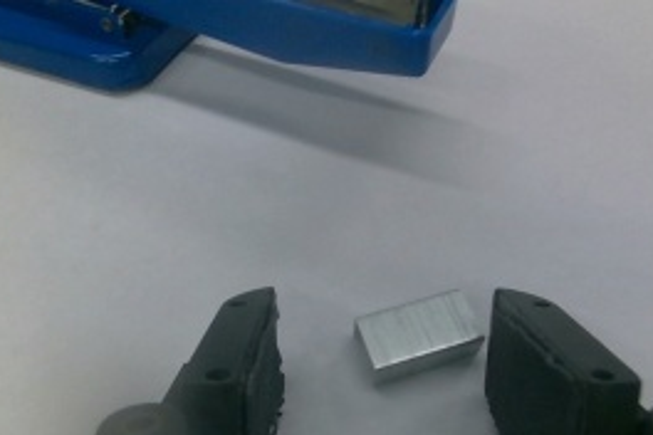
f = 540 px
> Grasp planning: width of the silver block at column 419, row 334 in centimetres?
1.4
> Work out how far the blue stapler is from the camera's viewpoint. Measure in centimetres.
15.4
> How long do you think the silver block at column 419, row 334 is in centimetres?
2.3
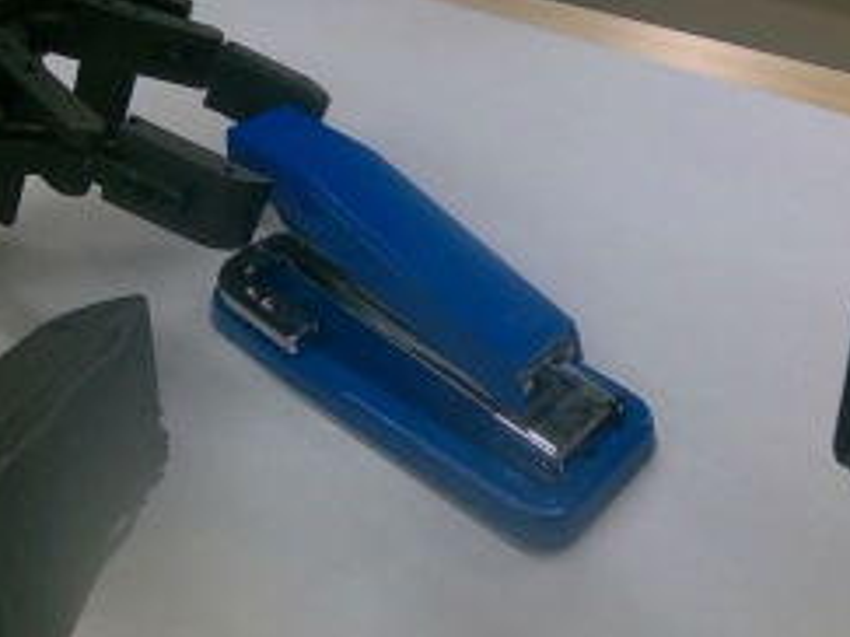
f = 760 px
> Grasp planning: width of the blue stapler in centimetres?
5.8
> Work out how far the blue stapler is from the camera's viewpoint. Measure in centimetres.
20.2
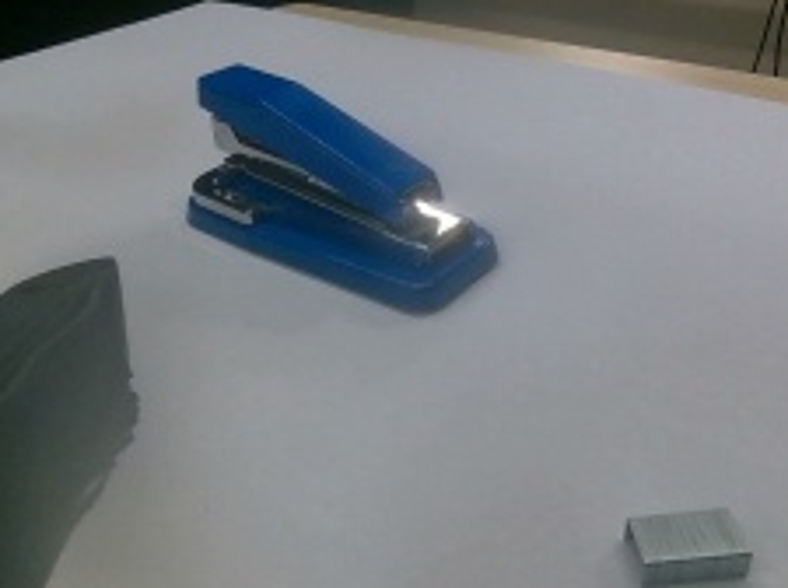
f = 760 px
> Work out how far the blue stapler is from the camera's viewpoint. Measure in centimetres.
29.0
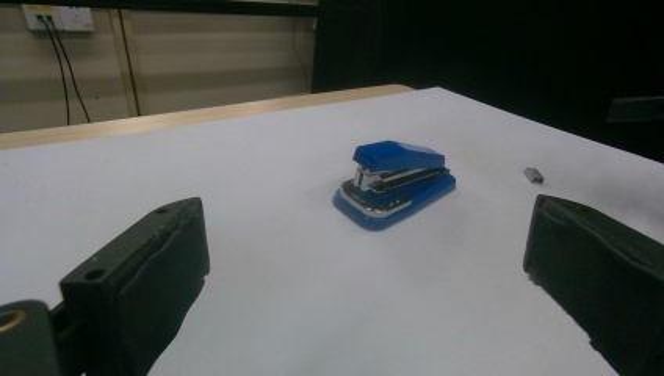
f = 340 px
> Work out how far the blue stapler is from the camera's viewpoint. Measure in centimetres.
30.8
